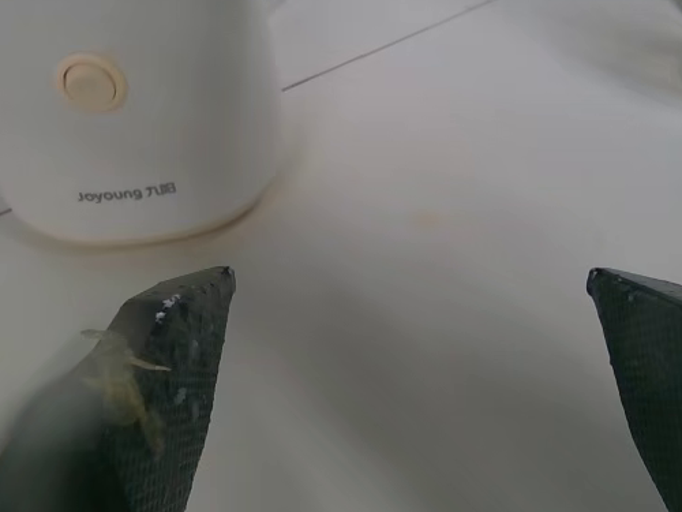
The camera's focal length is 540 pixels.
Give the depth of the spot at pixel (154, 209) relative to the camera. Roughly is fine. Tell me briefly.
From the lens, the spot at pixel (154, 209) is about 8 inches away.
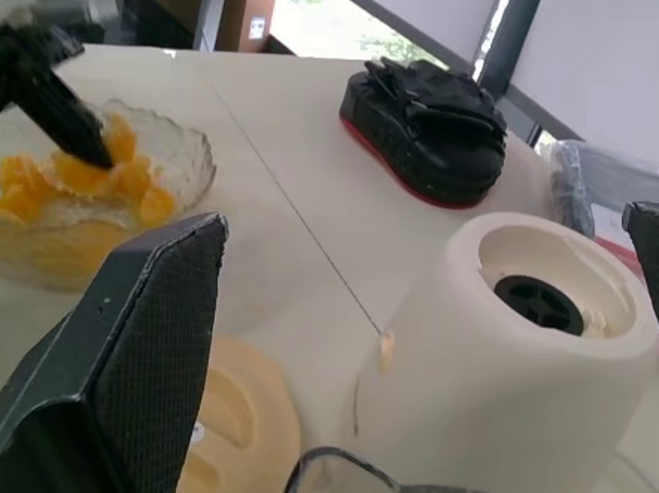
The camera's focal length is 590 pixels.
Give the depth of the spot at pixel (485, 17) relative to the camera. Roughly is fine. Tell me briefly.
From the lens, the spot at pixel (485, 17) is about 39 inches away.
